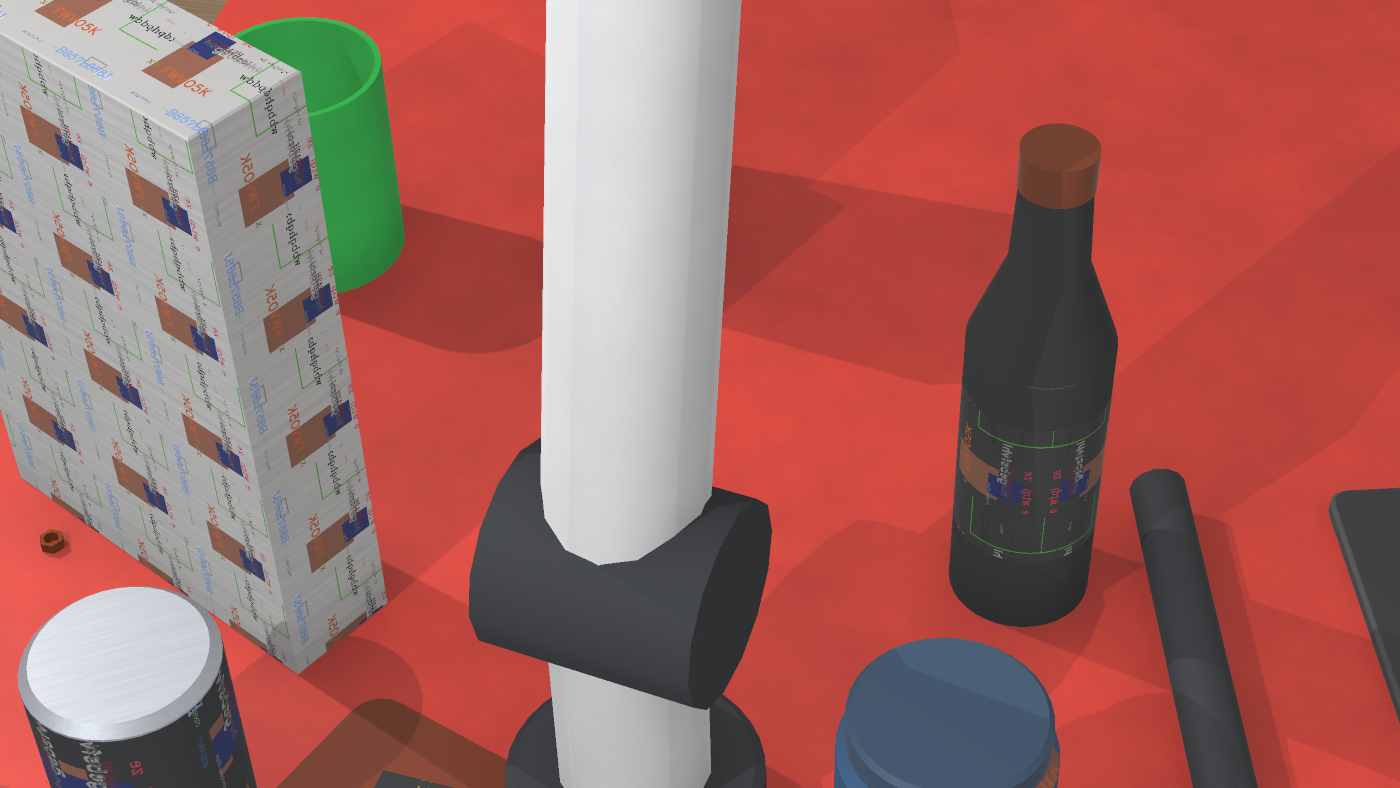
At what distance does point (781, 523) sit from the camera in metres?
1.071

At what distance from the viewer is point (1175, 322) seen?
116.4 cm

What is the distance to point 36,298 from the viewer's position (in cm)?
98.0

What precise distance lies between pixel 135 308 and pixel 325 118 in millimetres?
228

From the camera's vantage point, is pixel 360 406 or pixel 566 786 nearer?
pixel 566 786

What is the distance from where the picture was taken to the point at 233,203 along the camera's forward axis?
853mm

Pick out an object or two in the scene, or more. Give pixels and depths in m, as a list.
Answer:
- box (180, 316): 0.900 m

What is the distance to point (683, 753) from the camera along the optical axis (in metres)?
0.891

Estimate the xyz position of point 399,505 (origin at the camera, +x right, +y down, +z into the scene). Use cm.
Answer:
(-13.5, 5.0, 108.4)

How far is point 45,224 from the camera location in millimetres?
935

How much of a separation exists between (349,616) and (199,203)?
243 mm

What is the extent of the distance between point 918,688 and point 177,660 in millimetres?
268

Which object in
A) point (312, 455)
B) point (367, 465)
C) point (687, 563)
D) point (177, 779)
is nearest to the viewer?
point (687, 563)

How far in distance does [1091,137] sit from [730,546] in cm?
21.1

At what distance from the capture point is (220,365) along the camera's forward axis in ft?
2.953

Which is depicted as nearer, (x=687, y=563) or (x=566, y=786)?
(x=687, y=563)

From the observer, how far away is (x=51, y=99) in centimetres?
87.4

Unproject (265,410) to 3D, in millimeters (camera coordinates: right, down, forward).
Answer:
(-166, 6, 918)
